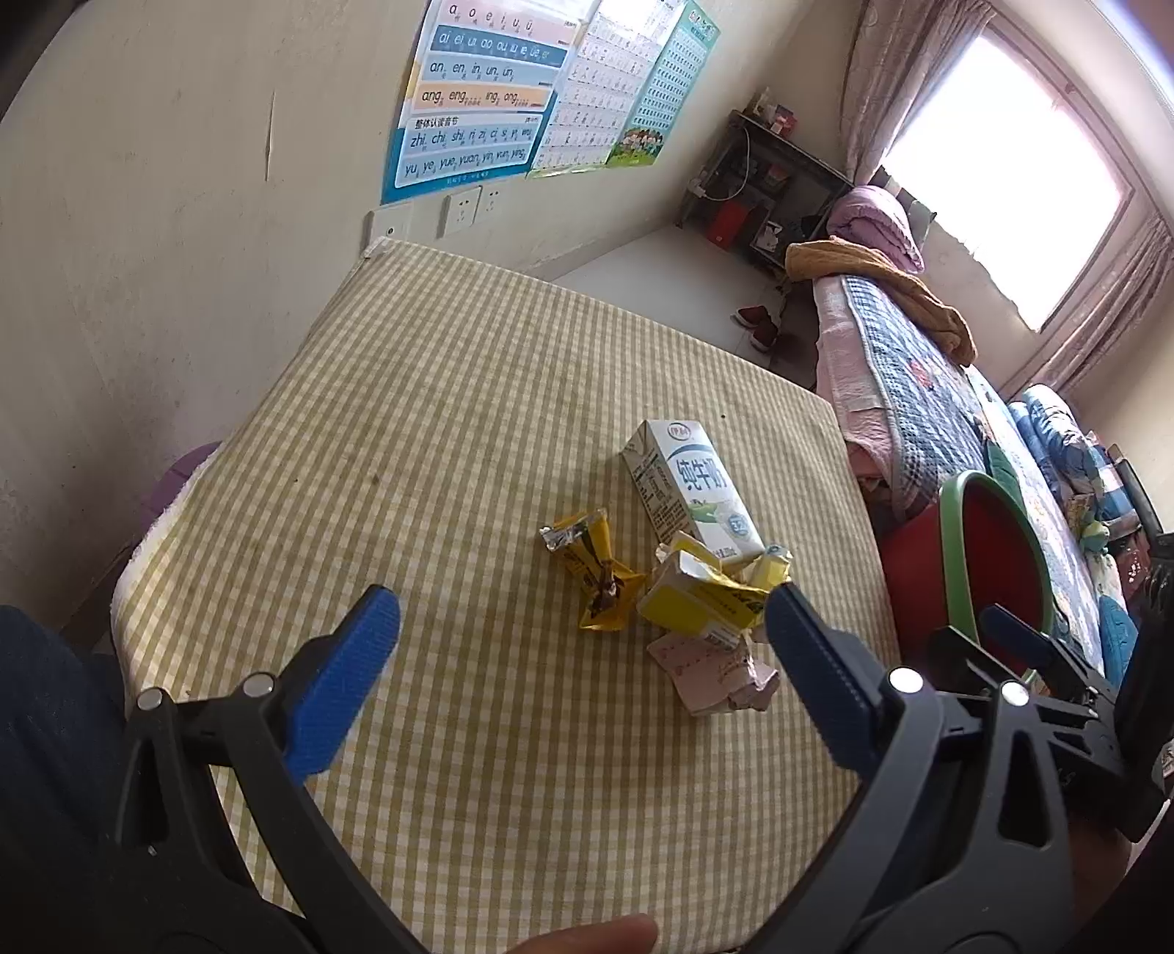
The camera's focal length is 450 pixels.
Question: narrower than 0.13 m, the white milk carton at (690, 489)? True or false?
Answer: true

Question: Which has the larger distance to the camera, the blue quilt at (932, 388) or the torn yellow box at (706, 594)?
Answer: the blue quilt

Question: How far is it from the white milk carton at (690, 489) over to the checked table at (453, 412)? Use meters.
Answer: 0.164 m

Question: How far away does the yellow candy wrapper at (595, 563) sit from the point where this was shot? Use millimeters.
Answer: 233 mm

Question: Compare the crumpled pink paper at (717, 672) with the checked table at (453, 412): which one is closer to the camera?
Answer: the crumpled pink paper

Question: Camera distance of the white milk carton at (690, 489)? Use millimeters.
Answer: 278 mm

